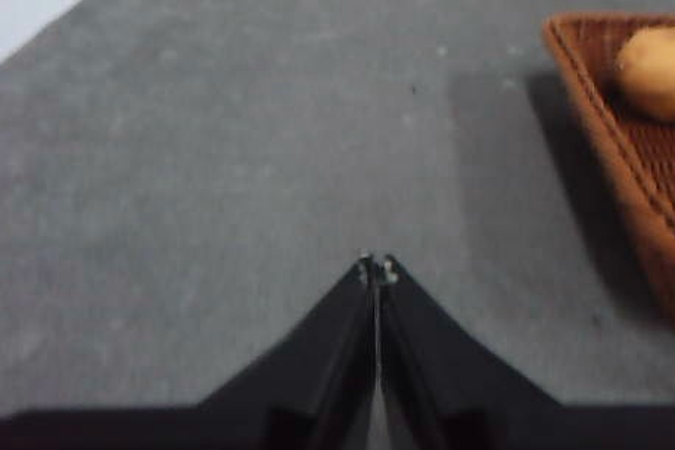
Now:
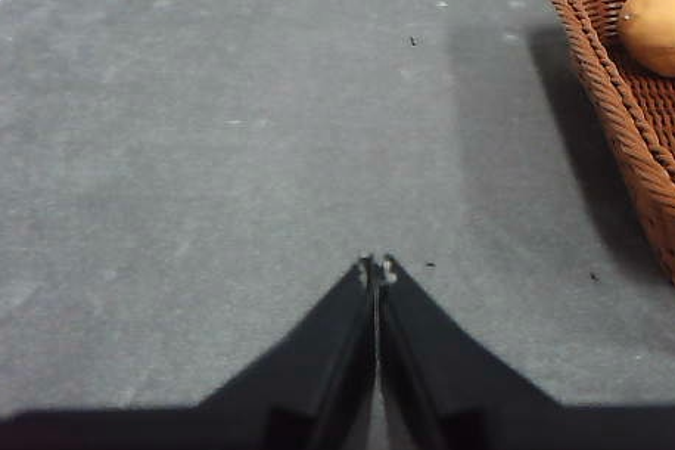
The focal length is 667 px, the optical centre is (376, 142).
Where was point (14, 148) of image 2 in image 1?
[23, 198]
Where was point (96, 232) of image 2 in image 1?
[103, 281]
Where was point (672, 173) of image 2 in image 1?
[669, 220]
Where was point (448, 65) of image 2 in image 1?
[449, 112]
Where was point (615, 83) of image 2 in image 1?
[611, 130]
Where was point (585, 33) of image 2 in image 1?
[581, 81]
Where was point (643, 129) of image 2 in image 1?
[639, 175]
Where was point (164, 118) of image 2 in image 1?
[171, 167]
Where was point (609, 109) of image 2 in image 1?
[605, 156]
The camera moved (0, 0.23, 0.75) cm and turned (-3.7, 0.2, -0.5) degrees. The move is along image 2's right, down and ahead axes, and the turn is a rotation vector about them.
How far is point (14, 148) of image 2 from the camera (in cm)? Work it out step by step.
Match in image 1: (23, 198)
Lens distortion: small
With the camera's turn undone = (23, 198) rotated by (3.7, -0.2, 0.5) degrees = (21, 152)
Disparity in x = 21 - 14 = 7 px, too small to triangulate
Depth: about 36.1 cm
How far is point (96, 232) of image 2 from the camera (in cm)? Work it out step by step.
Match in image 1: (103, 281)
Lens distortion: small
With the camera's turn undone = (103, 281) rotated by (3.7, -0.2, 0.5) degrees = (102, 234)
Disparity in x = 102 - 96 = 6 px, too small to triangulate
Depth: about 30.7 cm
